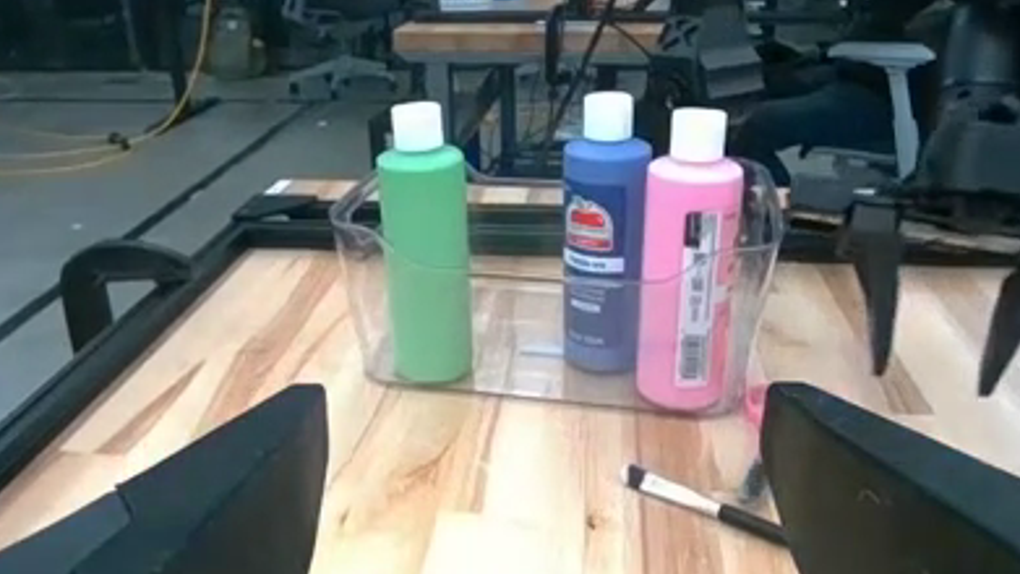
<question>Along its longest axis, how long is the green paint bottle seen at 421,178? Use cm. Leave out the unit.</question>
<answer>16.5</answer>
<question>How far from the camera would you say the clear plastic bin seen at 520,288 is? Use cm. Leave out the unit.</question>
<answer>47.8</answer>
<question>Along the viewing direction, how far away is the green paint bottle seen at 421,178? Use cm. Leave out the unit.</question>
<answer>45.5</answer>
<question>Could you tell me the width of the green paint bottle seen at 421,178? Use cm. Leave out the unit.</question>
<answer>4.6</answer>
